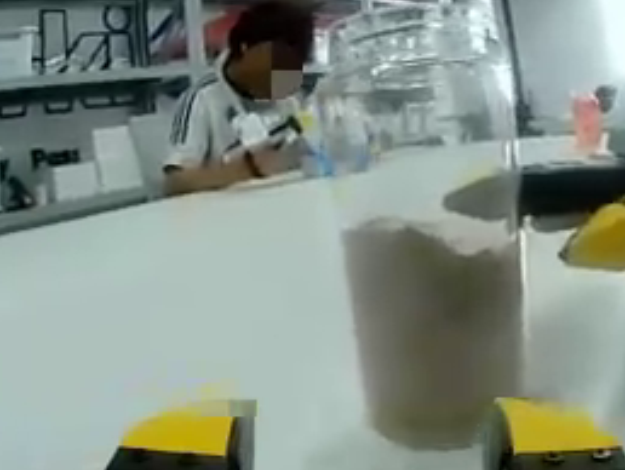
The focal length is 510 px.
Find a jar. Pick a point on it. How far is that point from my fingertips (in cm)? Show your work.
Where the fingertips would meet: at (377, 368), depth ≈ 12.4 cm
Jar: at (413, 102), depth ≈ 17.6 cm
Ahead = object depth - fingertip depth = 17.6 - 12.4 = 5.2 cm
Right of the fingertips ≈ 1.1 cm
Down from the fingertips ≈ -7.4 cm
Distance = √(ahead² + right² + down²) = √(5.2² + 1.1² + (-7.4)²) = 9.1 cm
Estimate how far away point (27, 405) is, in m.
0.218
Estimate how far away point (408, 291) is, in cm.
18.2
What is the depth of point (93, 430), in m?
0.202
